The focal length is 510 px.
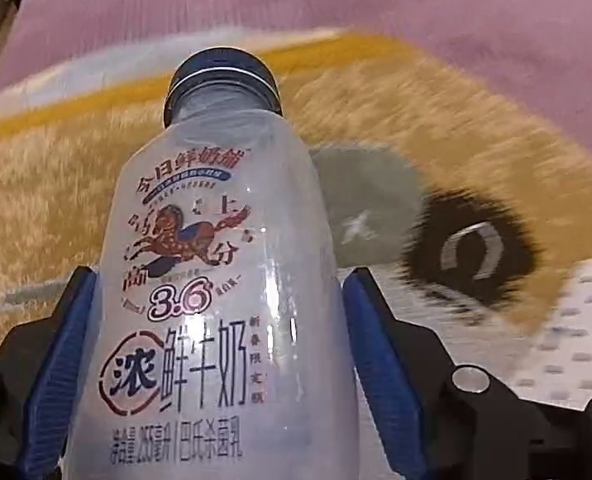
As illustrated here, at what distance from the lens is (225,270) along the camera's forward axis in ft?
0.355

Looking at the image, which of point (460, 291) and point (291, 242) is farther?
point (460, 291)

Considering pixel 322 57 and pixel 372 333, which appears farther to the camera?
pixel 322 57

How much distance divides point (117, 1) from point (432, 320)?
0.714 meters

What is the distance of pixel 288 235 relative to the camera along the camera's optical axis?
0.377 ft

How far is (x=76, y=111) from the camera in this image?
10.43 inches

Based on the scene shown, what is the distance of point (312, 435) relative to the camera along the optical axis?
0.299ft

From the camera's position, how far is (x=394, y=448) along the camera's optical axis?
85mm

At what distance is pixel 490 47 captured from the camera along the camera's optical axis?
1.711 ft

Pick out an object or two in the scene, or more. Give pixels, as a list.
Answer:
- clear milk bottle (218,306)

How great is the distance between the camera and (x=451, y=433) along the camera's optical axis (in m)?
0.077

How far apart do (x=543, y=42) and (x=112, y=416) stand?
59.3 cm

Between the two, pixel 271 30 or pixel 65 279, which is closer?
pixel 65 279

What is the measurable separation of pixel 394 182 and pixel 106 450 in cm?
16.0

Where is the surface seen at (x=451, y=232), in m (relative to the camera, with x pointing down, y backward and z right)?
(-0.002, -0.199, 0.062)

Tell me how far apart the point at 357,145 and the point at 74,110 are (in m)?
0.162

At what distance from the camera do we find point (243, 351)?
0.321 feet

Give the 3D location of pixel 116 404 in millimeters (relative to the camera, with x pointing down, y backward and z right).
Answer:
(35, -95, -35)
